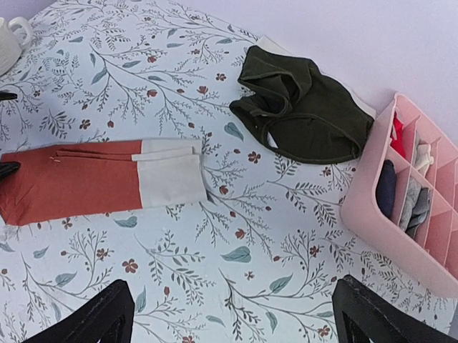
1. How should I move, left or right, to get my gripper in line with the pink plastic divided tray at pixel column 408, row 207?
Right.
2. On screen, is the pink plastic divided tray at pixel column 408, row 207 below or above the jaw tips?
Above.
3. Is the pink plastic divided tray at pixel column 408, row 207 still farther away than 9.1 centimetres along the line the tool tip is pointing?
Yes.
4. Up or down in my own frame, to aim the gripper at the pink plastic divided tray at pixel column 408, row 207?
Down.
